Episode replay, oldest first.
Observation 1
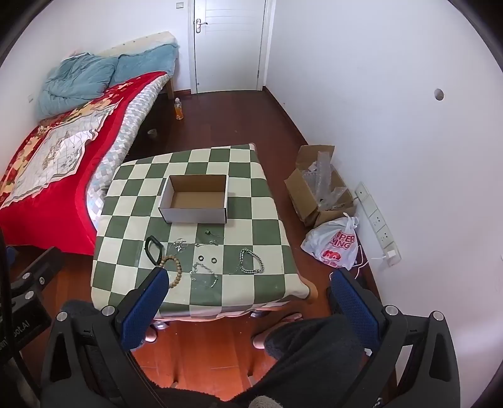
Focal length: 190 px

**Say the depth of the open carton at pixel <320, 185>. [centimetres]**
Around 109.6 centimeters

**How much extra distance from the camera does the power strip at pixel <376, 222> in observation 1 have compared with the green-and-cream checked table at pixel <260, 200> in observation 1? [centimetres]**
Around 20.7 centimeters

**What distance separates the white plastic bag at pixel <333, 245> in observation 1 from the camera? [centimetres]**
Around 84.8 centimeters

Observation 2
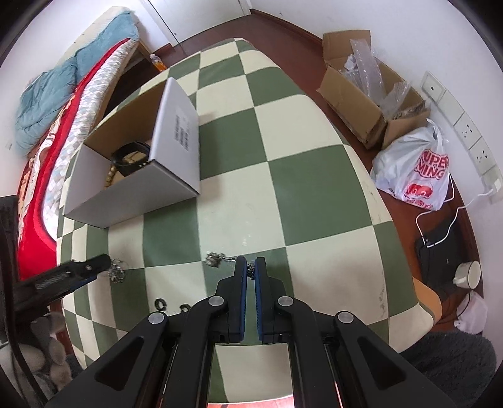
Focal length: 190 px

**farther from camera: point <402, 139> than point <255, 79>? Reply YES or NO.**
YES

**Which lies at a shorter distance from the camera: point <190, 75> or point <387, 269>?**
Point <387, 269>

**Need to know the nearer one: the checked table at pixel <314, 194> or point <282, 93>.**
The checked table at pixel <314, 194>

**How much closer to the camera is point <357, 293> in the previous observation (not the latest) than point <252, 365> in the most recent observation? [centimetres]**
5.2 centimeters

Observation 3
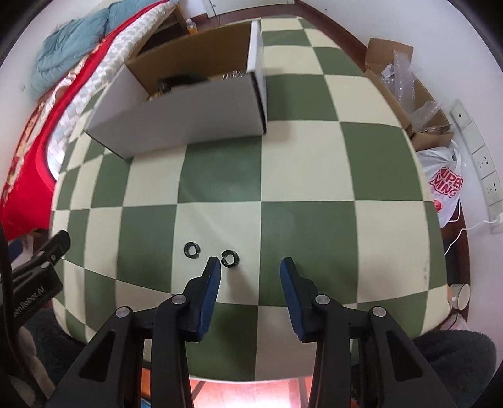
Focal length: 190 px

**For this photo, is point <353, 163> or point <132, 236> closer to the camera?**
Point <353, 163>

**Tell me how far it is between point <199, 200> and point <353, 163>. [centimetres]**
Around 13.9 centimeters

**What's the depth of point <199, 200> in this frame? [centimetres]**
Around 16.5 centimeters

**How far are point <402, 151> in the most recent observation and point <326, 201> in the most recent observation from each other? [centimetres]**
Around 10.4 centimeters

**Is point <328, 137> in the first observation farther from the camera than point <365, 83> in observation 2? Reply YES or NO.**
YES

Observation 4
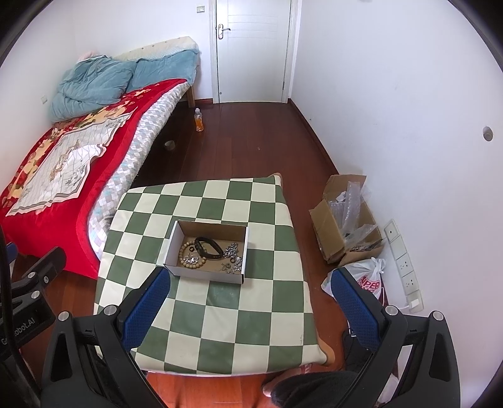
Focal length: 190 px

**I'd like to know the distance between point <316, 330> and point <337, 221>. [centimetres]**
Around 74.9 centimeters

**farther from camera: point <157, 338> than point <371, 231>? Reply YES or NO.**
NO

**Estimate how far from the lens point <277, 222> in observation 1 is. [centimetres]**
Around 55.6 centimeters

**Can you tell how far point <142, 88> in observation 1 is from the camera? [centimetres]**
Around 112.7 centimeters

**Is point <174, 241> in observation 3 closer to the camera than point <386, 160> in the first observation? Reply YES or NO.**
YES

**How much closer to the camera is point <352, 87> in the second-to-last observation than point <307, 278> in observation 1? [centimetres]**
74.8 centimeters

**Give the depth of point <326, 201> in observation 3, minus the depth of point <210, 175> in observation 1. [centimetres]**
-40.7 centimeters

